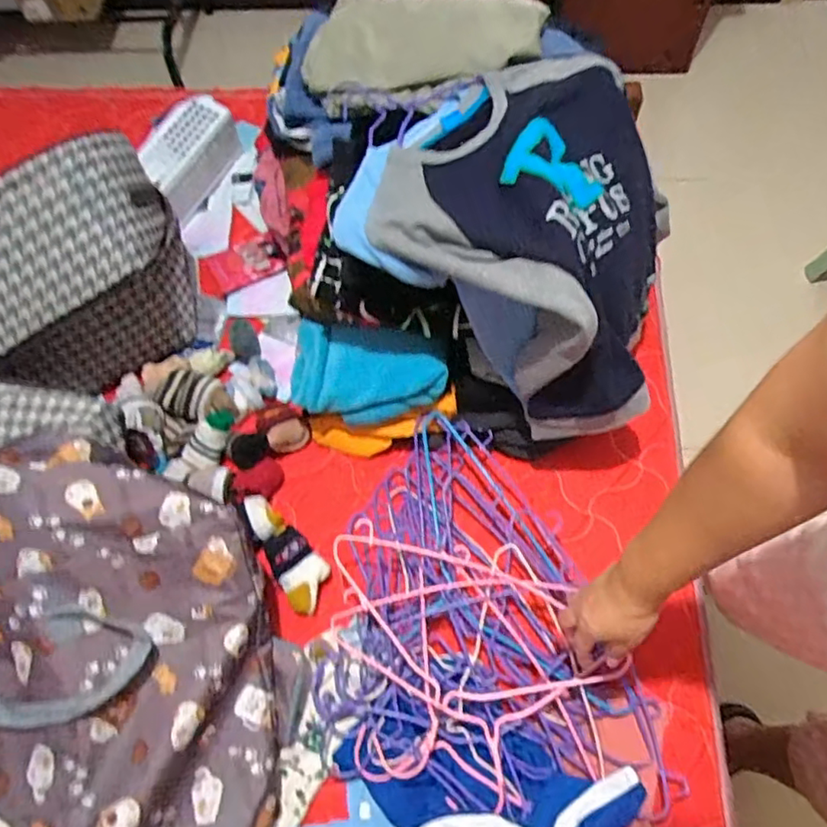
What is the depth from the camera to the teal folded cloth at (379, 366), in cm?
84.4
